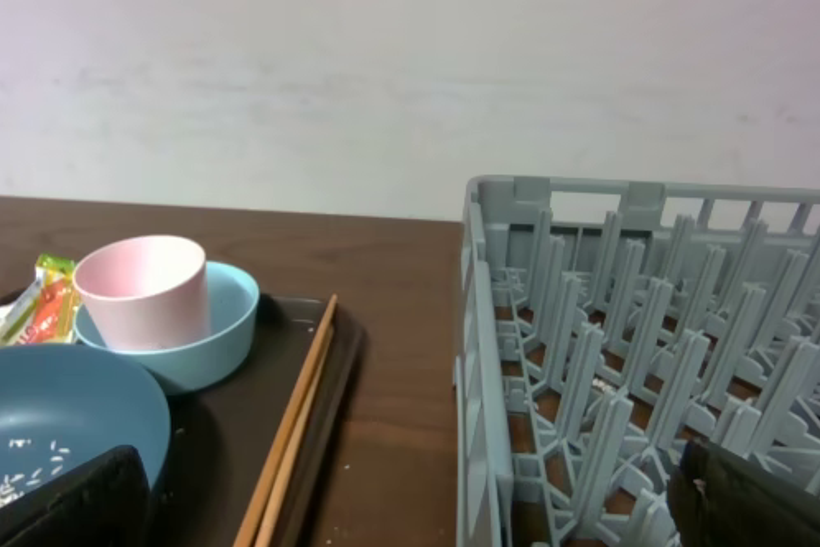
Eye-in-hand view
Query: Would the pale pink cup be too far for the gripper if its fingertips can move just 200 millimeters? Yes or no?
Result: Yes.
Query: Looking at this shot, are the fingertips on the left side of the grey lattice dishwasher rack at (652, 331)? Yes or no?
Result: Yes.
